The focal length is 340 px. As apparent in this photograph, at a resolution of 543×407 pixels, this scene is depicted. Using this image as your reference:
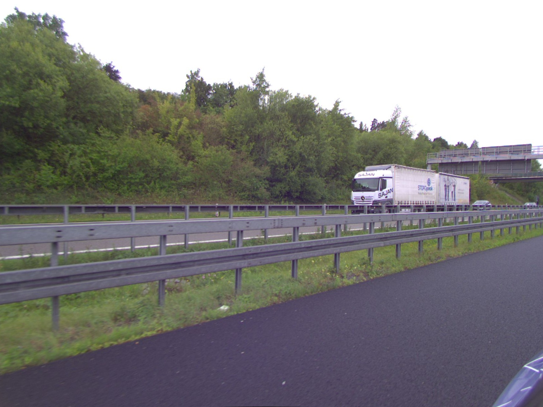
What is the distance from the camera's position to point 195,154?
32.9 meters

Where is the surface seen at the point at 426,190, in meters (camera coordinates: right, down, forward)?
(13.63, -1.13, 29.92)

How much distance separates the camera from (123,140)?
25.2 m

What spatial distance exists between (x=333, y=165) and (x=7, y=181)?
1393 inches

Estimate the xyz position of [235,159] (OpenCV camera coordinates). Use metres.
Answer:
(-3.43, -4.08, 32.03)

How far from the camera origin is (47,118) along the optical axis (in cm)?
2193

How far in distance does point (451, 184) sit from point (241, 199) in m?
20.8

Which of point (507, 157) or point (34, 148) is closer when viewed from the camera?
point (34, 148)

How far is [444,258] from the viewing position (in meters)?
9.25

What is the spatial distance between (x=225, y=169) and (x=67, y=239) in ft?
88.9

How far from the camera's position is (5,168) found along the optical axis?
22.1m

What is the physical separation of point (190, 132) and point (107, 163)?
500 inches

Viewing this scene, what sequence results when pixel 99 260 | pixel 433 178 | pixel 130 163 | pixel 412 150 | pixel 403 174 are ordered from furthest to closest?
1. pixel 412 150
2. pixel 433 178
3. pixel 403 174
4. pixel 130 163
5. pixel 99 260

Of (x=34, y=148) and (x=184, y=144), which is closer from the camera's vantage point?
(x=34, y=148)

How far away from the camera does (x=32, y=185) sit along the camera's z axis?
2097 cm

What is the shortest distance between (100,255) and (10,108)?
2118 cm

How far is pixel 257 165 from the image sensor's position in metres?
34.5

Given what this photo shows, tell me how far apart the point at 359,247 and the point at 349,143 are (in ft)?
133

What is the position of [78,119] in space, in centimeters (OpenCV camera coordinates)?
(-1598, -673, 2750)

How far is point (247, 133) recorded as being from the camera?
1424 inches

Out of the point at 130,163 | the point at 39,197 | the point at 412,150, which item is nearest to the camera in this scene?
the point at 39,197

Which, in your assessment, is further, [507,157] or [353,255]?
[507,157]

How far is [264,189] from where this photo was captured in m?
31.4
